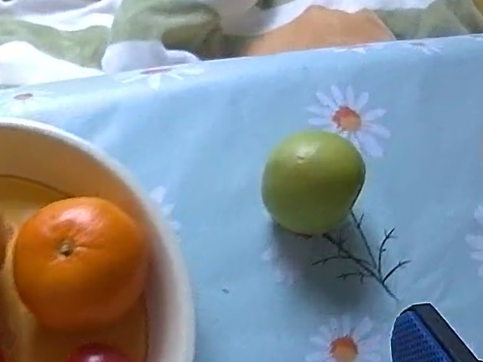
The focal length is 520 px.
Is the big green apple narrow enough for a 100 millimeters grip? Answer yes or no.
Yes
If the robot picked up the cream bowl at (x=165, y=314), would it need to carry it left or right to reach the big green apple?
right
The big green apple doesn't move. Which direction in the frame, up or down, does the cream bowl at (x=165, y=314) have to travel to reach it?
up
